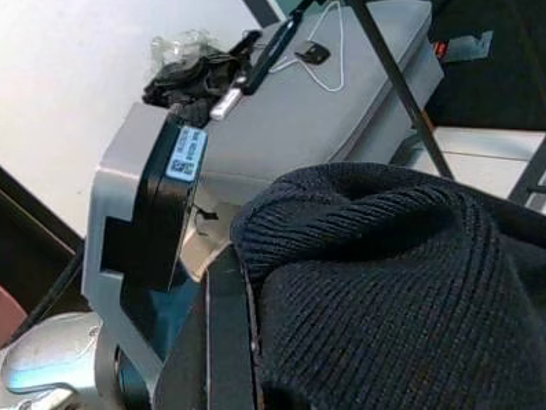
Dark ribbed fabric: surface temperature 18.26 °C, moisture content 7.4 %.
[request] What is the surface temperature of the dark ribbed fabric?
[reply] 18.26 °C
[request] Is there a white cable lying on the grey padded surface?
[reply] Yes, there is.
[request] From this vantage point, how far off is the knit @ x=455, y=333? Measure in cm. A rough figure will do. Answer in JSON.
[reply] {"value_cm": 7}
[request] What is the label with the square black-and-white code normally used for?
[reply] It is scanned to identify the item or look up information about it.
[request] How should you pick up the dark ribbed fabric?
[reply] Pinch a fold gently and lift slowly, without snagging it.
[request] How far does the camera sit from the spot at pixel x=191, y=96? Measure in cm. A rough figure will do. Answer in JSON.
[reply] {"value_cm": 127}
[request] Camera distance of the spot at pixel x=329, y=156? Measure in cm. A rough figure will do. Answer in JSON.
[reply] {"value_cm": 103}
